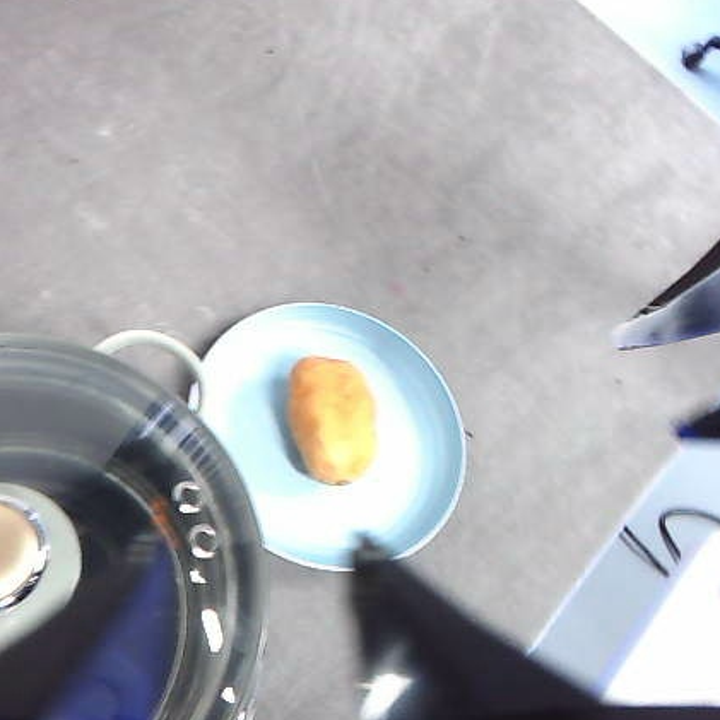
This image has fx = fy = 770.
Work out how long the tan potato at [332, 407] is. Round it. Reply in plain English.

That's around 0.09 metres.

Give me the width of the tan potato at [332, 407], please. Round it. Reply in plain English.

Something like 0.06 metres.

